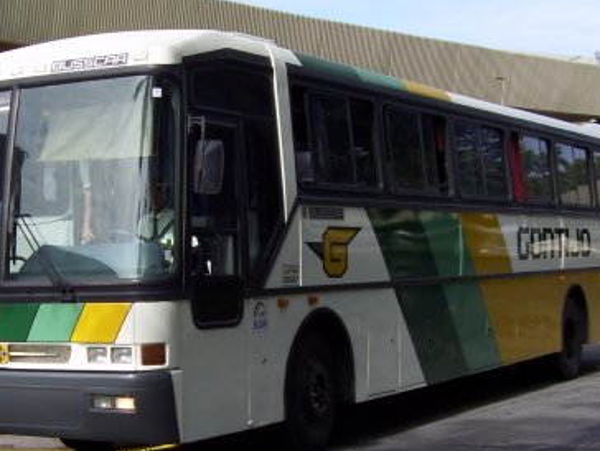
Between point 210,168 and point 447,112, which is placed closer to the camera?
point 210,168

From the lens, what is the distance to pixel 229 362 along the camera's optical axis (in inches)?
308

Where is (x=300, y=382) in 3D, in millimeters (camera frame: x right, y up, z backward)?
(5, -1202, -8715)

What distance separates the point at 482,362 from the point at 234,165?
466cm

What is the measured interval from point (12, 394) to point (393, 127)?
4373 mm

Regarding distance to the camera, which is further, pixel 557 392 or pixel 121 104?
pixel 557 392

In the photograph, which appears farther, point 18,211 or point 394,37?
point 394,37

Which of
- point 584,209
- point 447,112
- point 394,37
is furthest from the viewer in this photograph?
point 394,37

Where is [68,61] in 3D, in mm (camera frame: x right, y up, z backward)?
(-1599, 1133, -7781)

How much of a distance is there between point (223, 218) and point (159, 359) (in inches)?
45.1

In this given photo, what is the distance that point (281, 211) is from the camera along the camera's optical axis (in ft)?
27.7

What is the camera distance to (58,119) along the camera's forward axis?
773 cm

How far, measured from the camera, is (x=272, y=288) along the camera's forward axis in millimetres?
8312

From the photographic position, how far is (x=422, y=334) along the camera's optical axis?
10.6 metres

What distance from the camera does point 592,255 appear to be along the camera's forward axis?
49.1ft

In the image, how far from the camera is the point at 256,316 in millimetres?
8114

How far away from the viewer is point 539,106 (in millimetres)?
27233

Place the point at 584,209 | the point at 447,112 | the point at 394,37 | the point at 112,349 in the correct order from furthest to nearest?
the point at 394,37
the point at 584,209
the point at 447,112
the point at 112,349

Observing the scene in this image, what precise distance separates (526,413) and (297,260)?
3.74 metres

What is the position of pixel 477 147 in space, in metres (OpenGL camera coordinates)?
(1.84, 0.82, -11.92)

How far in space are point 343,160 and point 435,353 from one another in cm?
240

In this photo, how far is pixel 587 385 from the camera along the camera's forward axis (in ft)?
43.9

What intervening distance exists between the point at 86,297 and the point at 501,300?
19.9 feet
